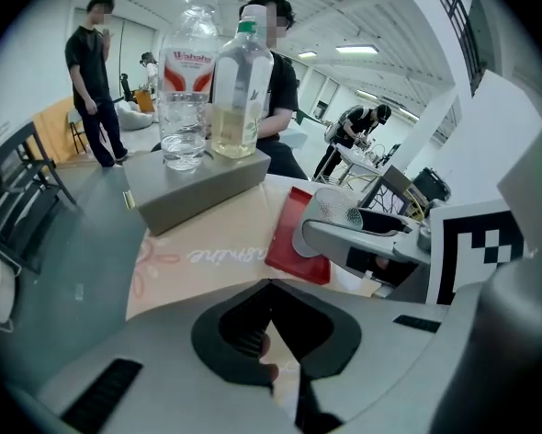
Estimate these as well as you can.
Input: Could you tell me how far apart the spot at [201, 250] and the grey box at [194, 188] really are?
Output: Approximately 0.085 m
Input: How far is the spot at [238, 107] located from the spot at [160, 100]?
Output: Approximately 0.104 m
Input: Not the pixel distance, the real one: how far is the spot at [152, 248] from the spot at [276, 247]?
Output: Approximately 0.182 m
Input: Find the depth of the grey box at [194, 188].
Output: Approximately 0.168 m
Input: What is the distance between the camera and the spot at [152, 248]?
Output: Approximately 0.152 m
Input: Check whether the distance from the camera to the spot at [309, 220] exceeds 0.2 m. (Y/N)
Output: N
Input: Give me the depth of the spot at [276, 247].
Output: Approximately 0.217 m
